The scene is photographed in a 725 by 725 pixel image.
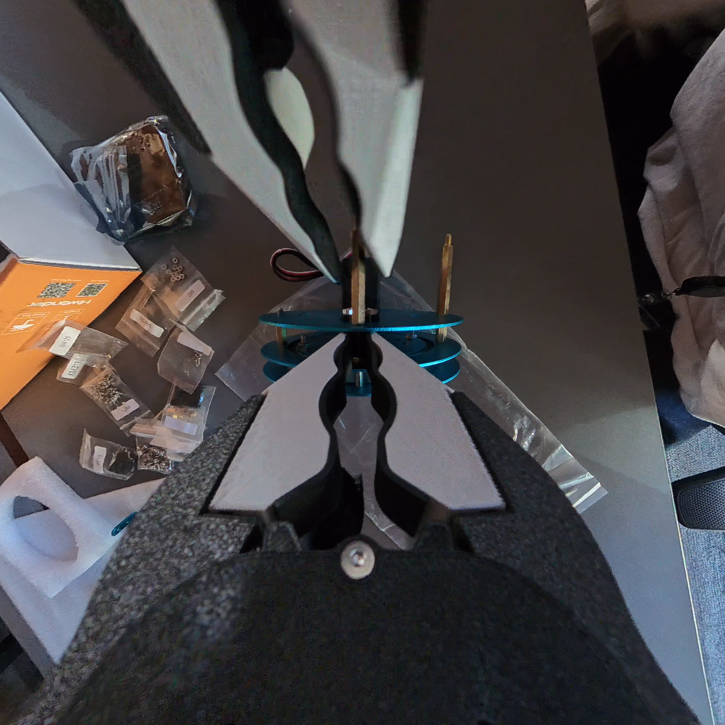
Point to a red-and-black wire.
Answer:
(282,270)

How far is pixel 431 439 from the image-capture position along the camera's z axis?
79 millimetres

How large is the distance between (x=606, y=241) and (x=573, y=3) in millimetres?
146

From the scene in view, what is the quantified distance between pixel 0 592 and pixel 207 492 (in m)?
0.564

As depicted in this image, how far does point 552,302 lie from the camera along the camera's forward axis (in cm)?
23.0

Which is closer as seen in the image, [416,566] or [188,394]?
[416,566]

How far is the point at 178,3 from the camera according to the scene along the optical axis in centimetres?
7.3

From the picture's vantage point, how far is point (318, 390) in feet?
0.314

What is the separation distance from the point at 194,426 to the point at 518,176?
1.082ft

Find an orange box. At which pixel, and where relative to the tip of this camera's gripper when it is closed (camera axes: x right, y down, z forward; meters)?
(35, 313), offset (-0.230, -0.020, 0.061)

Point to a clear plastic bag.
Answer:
(529,439)

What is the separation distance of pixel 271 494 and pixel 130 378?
0.292 m

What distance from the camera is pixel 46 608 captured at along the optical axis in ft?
1.186

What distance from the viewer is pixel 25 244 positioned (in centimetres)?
18.0

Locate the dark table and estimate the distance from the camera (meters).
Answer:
[510, 157], 0.211 meters

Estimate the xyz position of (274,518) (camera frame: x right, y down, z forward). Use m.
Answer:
(-0.018, 0.032, 0.063)

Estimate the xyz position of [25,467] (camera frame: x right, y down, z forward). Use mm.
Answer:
(-330, 103, 298)

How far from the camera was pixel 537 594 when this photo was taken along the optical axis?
0.156 ft

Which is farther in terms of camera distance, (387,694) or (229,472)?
(229,472)

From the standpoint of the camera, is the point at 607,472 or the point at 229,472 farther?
the point at 607,472

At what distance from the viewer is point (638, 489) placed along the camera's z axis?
0.843 feet
